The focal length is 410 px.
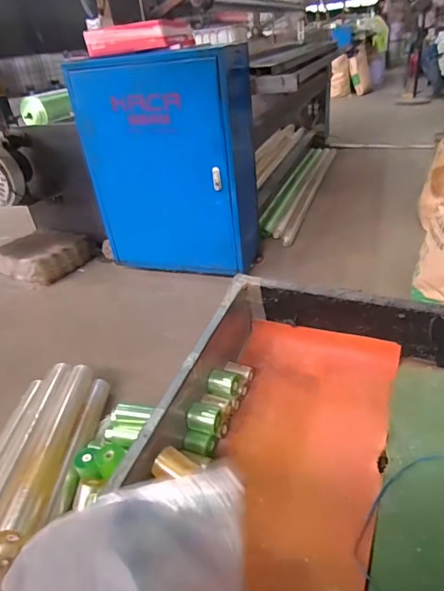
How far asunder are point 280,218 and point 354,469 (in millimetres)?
1592

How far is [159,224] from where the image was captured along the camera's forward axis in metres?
1.844

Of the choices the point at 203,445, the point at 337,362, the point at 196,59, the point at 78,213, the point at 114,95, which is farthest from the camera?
the point at 78,213

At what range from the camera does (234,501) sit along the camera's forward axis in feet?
2.208

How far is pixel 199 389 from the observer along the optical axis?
1.046 m

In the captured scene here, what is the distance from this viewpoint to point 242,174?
1737 millimetres

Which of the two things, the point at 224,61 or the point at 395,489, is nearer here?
the point at 395,489

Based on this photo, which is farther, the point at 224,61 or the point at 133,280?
the point at 133,280

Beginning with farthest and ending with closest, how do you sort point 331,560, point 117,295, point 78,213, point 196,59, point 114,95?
point 78,213
point 117,295
point 114,95
point 196,59
point 331,560

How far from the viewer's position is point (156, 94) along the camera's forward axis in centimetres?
150.9

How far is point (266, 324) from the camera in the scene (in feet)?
4.154

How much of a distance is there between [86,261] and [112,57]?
41.72 inches

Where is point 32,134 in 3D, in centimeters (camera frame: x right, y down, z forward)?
(-92.9, -78.9, 205.1)

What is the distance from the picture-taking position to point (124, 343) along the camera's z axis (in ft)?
5.629

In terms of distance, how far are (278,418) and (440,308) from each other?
0.485 m

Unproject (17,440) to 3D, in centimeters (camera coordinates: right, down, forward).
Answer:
(-54.3, 38.6, 109.2)

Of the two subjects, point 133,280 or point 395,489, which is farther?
point 133,280

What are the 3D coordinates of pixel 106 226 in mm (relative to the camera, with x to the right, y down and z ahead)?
(-539, -320, 1930)

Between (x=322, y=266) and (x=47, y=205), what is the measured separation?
1493mm

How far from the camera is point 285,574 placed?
0.809 metres

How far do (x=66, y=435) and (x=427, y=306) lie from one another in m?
0.995

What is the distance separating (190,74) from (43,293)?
1205 mm

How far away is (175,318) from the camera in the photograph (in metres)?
1.792
